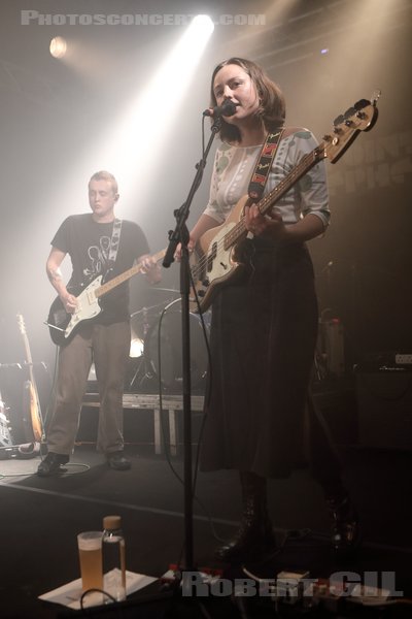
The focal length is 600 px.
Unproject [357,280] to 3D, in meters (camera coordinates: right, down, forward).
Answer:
(1.55, -0.30, 6.12)

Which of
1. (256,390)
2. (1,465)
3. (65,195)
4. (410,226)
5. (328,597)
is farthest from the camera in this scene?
(65,195)

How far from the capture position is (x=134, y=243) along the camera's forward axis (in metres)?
4.60

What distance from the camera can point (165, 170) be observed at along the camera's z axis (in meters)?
6.95

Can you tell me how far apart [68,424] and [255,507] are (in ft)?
7.31

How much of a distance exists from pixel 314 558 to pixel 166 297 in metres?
4.29

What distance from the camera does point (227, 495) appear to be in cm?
356

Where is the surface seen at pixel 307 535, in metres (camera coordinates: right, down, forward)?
(0.45, 0.99, 2.64)

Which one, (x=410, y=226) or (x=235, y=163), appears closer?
(x=235, y=163)

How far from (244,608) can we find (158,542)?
35.4 inches

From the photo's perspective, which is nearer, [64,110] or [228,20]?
[228,20]

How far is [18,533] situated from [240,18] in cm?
525

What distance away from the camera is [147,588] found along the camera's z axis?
2104mm

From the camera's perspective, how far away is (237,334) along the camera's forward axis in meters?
2.39

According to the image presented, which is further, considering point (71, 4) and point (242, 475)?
point (71, 4)

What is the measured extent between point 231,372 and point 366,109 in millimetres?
1091

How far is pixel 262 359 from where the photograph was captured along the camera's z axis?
2.32 meters

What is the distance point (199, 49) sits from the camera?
20.6ft

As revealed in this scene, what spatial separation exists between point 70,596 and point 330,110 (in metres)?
5.63

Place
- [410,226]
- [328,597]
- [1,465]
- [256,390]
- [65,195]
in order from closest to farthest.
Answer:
[328,597] < [256,390] < [1,465] < [410,226] < [65,195]

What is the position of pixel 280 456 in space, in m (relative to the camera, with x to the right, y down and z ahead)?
(0.27, 0.54, 2.21)

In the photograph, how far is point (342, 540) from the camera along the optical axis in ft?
7.69

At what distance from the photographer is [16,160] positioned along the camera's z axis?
6863mm
